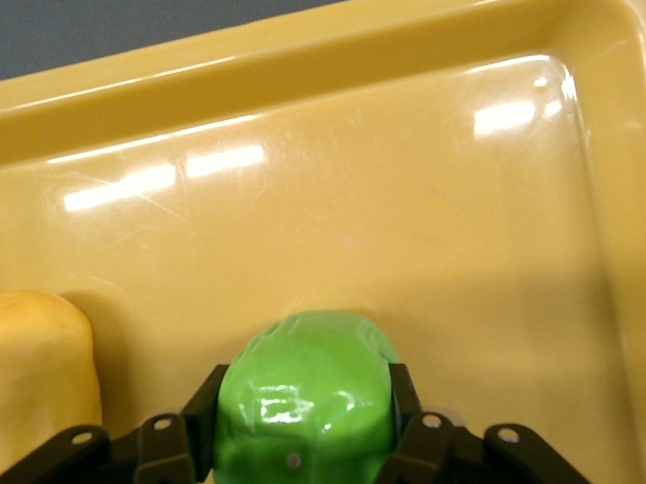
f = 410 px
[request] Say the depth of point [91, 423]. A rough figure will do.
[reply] 18 cm
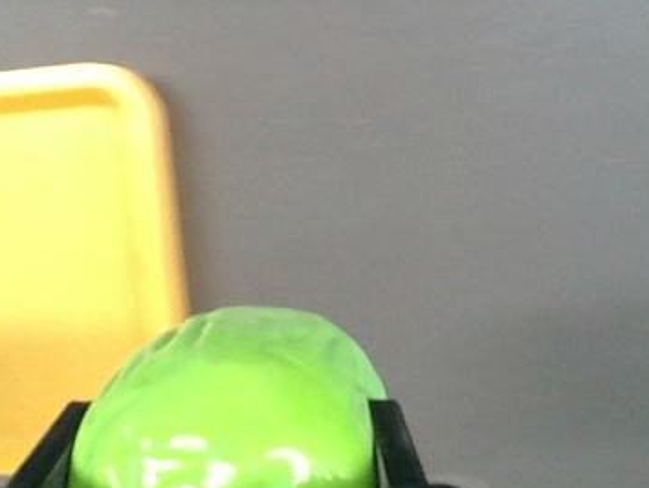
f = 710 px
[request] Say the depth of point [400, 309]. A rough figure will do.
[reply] 46 cm
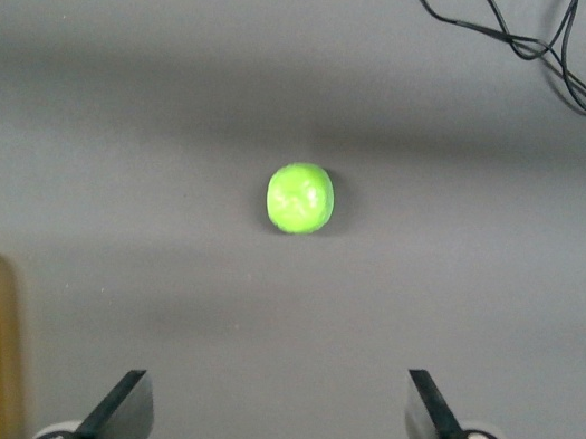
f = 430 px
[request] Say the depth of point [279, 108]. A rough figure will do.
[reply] 48 cm
